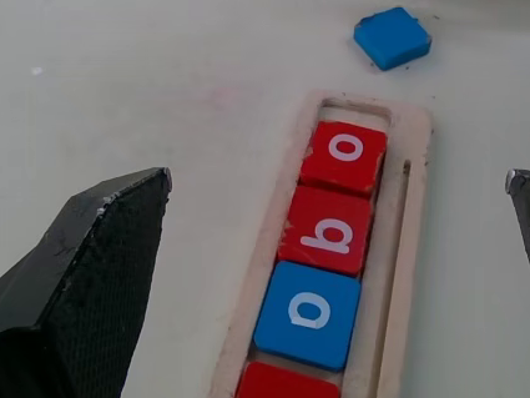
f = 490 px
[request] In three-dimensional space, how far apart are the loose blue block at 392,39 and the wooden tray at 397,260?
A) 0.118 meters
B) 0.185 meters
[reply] A) 0.118 meters
